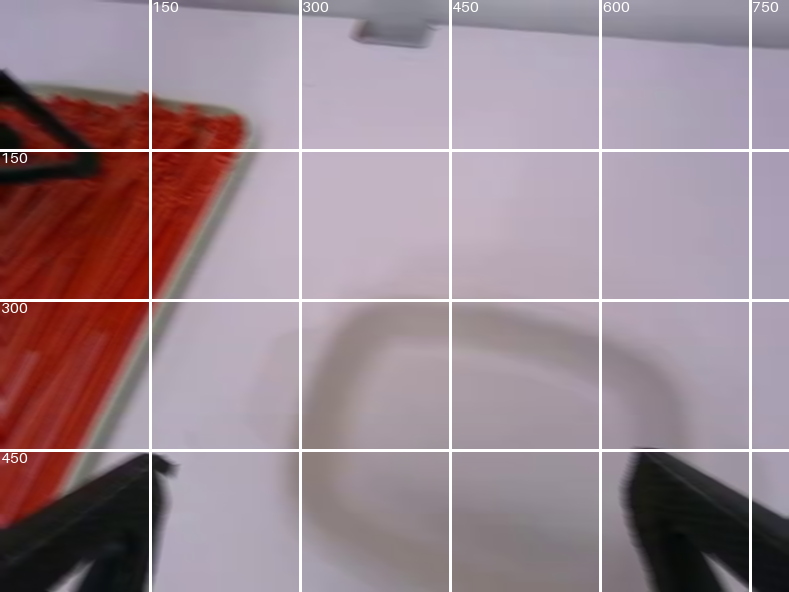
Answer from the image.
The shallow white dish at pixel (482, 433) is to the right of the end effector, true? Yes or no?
Yes
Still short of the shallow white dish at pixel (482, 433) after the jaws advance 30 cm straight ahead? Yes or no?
No
